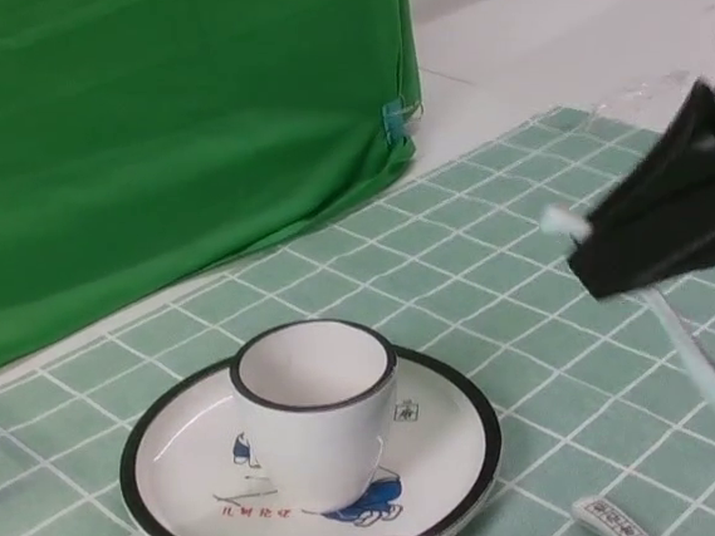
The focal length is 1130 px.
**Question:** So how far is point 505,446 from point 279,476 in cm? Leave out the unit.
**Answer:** 13.2

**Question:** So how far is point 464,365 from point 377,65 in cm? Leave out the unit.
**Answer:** 29.2

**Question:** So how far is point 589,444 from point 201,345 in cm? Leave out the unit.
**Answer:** 24.9

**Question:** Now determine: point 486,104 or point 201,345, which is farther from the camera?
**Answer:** point 486,104

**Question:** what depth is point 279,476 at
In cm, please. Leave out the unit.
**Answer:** 53.8

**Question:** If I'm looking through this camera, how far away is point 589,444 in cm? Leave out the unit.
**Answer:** 59.4

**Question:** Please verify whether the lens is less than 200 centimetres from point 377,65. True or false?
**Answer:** True.

